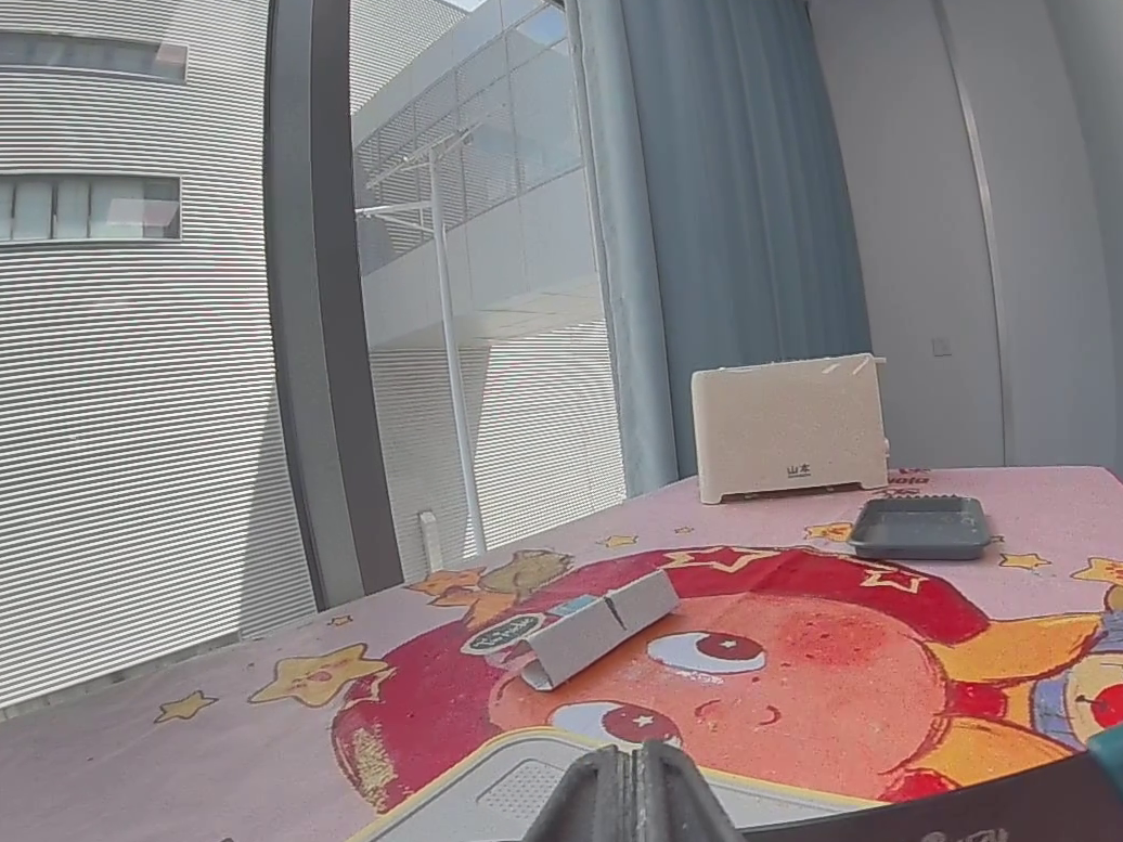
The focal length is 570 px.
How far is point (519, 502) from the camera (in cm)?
110.2
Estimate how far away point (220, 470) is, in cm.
68.1
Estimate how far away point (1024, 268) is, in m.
2.14
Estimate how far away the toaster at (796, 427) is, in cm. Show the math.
Actual size ≈ 22.1 cm
Edge pixels: (694, 437), (881, 420)
Apparent size = √((881 − 694)² + (437 − 420)²) = 188 px
Depth = focal length × actual size ÷ apparent size = 570 × 22.1 ÷ 188 = 67.0 cm
